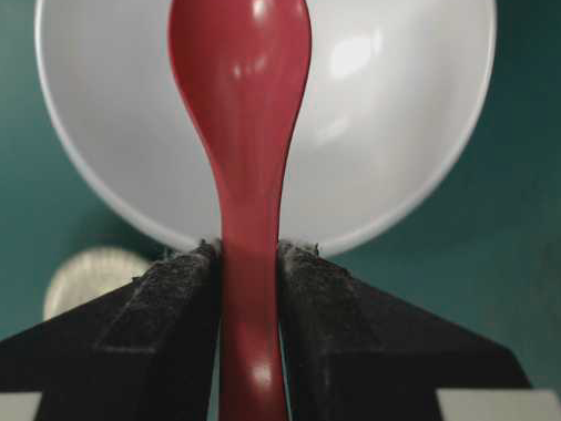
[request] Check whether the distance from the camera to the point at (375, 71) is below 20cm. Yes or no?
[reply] no
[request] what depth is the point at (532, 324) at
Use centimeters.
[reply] 30.5
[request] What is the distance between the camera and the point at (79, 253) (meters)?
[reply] 0.323
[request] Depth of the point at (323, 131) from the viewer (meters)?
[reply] 0.297
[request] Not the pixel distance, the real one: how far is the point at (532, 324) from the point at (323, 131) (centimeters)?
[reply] 12.0
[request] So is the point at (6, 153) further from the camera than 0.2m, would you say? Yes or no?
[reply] yes
